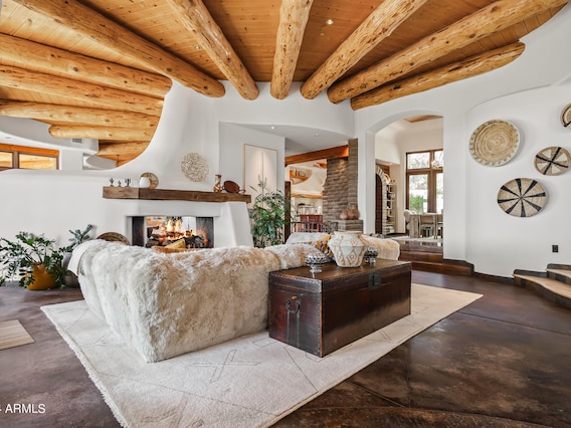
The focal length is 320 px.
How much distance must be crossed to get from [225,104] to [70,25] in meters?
2.90

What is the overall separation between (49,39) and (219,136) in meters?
2.81

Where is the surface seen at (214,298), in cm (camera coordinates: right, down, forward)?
(-50, 60, 226)

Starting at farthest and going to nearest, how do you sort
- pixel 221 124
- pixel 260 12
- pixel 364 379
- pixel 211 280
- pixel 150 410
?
1. pixel 221 124
2. pixel 260 12
3. pixel 211 280
4. pixel 364 379
5. pixel 150 410

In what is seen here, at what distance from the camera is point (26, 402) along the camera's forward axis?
5.47ft

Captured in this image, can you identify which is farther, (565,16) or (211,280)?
(565,16)

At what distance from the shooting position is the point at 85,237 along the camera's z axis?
4.75 m

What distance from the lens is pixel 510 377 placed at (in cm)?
186

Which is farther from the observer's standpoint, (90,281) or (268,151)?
(268,151)

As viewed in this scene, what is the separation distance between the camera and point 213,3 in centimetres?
378

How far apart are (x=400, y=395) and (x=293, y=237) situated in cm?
397

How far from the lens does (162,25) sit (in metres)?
4.23

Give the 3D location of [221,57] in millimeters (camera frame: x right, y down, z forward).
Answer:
(-881, -2168, 4441)

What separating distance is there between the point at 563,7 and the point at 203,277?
5435 millimetres

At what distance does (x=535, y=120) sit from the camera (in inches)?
179

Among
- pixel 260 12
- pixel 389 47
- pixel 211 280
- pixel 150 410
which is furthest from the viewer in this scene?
pixel 389 47

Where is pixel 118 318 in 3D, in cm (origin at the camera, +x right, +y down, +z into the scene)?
(-124, 78, 240)

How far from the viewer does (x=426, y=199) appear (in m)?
10.4

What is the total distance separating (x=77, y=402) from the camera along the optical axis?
1.65 m

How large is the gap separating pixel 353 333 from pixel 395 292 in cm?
68

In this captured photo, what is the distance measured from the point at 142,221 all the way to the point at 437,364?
4.80 meters

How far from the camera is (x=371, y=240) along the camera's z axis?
12.6 ft
